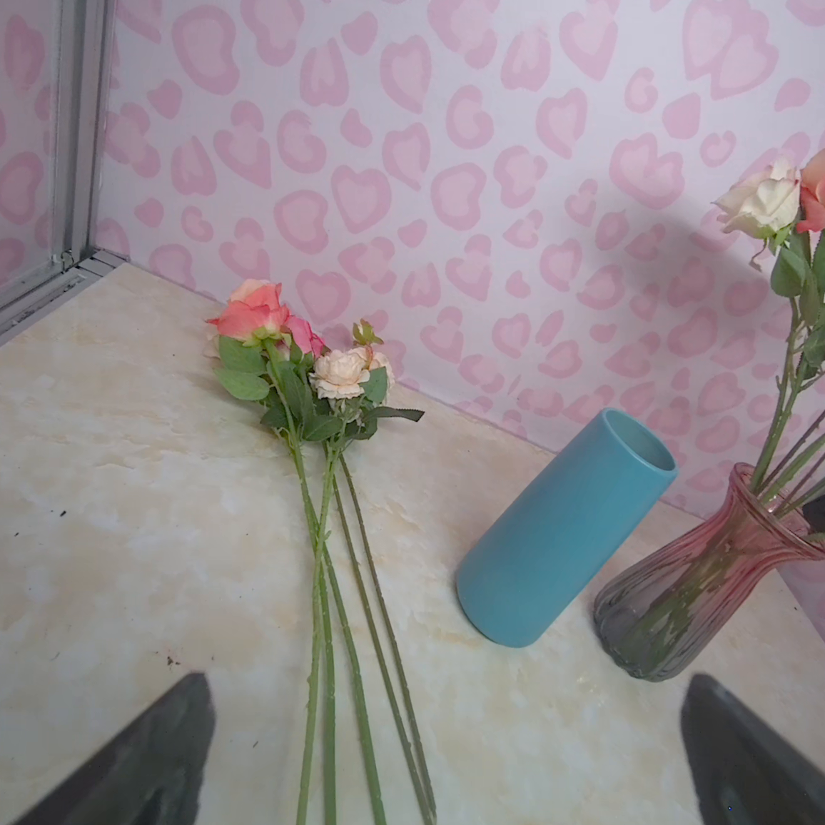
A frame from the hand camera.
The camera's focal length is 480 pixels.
Q: How long is it, the blue vase at (529, 566)?
a: 220 mm b: 129 mm
A: a: 220 mm
Q: From where this photo was taken, how far away is the pink vase at (667, 604)?
a: 461 mm b: 828 mm c: 257 mm d: 1486 mm
A: a: 461 mm
